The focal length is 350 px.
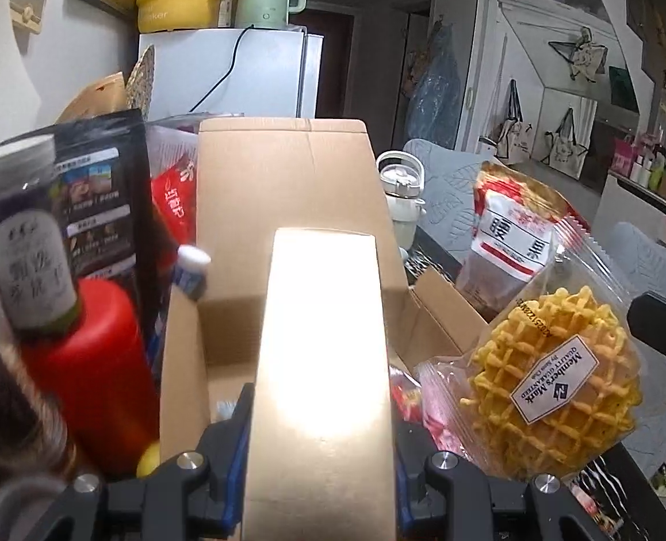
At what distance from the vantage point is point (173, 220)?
0.32 metres

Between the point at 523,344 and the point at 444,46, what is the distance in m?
2.40

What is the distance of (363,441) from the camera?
7.7cm

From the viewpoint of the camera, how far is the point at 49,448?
137 millimetres

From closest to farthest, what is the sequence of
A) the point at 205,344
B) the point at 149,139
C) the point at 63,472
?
the point at 63,472, the point at 205,344, the point at 149,139

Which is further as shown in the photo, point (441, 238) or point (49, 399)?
point (441, 238)

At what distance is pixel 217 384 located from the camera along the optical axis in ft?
1.13

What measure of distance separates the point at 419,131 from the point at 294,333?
2265 mm

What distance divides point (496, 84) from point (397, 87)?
1.35 meters

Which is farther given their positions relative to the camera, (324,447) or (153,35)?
(153,35)

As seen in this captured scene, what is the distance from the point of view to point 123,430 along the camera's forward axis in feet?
0.69

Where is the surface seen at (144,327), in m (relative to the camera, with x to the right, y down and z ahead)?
(-0.193, 0.056, 0.321)

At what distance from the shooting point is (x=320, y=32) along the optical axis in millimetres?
3193

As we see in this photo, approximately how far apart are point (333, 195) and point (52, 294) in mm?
323

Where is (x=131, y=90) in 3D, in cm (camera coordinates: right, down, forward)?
(-31.8, -30.1, 45.0)

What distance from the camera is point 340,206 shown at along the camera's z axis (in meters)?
0.41

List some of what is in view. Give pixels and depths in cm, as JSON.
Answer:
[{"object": "red canister", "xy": [91, 373], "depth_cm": 17.7}, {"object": "open cardboard box", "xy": [183, 373], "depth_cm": 22.9}, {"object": "red-and-white bag", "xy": [511, 241], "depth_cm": 41.4}, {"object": "waffle packet", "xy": [557, 379], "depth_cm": 12.5}, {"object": "long gold carton", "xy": [321, 350], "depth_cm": 9.2}]

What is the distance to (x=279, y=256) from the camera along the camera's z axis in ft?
0.37
